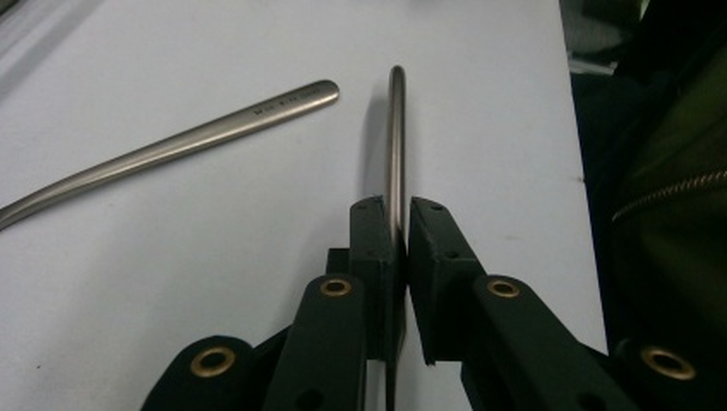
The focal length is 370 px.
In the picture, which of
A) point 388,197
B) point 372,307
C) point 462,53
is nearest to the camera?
point 372,307

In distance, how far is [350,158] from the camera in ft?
0.474

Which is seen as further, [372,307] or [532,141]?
[532,141]

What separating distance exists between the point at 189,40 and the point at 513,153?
0.153m

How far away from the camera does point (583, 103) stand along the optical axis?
274 mm

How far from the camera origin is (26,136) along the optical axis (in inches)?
5.36

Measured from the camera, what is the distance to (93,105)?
5.76 inches

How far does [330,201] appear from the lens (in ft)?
0.440

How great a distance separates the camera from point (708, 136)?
0.187 meters

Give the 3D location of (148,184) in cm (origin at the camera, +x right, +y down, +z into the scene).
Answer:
(-7.5, -0.7, 13.0)

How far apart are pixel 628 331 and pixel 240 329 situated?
0.192 m

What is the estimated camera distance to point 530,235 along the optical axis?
135 mm

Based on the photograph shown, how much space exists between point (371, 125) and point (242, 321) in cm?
8.9

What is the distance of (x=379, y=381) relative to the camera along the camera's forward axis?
0.104m

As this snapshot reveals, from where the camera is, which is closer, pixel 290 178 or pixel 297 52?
pixel 290 178

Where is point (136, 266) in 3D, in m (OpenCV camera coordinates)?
(-0.071, 0.019, 0.116)

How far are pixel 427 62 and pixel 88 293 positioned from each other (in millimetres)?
162

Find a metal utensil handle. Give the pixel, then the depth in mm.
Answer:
[395, 146], 138 mm
